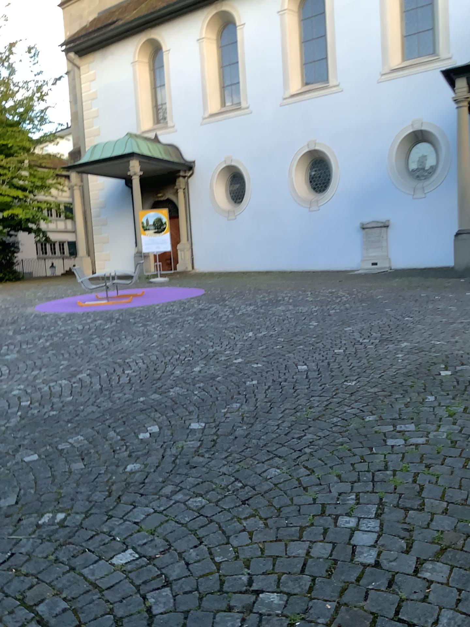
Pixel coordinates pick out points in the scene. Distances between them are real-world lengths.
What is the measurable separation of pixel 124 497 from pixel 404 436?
1549 millimetres

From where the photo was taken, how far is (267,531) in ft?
7.04

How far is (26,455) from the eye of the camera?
3.23 meters

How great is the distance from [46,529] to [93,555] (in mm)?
364

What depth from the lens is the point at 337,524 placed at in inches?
83.7

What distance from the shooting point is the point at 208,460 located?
2932 mm

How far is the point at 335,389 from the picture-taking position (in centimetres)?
395

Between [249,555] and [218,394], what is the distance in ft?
7.21

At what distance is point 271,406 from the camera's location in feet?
12.3

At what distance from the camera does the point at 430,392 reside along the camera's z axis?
11.8 ft

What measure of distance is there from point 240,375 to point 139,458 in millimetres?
1762

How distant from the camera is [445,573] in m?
1.78

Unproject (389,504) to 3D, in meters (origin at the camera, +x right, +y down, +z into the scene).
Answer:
(0.67, 0.85, 2.23)

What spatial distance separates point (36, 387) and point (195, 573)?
10.9 feet

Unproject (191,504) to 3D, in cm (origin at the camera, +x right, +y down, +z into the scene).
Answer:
(-20, 93, 244)

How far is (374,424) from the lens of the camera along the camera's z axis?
3.17 meters

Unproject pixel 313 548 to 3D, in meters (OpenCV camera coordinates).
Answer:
(0.30, 0.92, 1.99)
